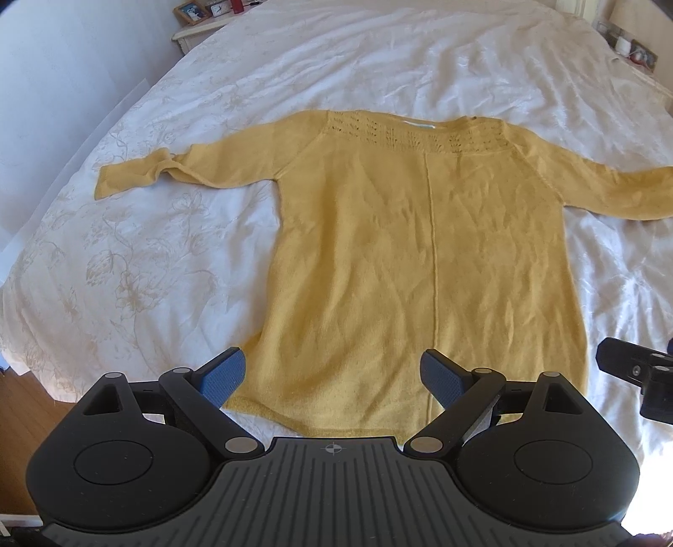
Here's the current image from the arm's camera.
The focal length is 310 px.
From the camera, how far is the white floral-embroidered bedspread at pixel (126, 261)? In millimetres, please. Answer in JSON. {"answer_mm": 347}
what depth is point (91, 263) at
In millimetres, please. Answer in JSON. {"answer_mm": 344}
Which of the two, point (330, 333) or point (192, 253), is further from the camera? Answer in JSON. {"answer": "point (192, 253)"}
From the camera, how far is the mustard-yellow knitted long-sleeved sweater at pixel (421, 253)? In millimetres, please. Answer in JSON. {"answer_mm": 337}
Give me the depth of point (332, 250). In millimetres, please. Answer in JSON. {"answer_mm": 348}
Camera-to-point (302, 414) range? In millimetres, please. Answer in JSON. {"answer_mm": 274}
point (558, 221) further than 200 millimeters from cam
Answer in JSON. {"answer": true}
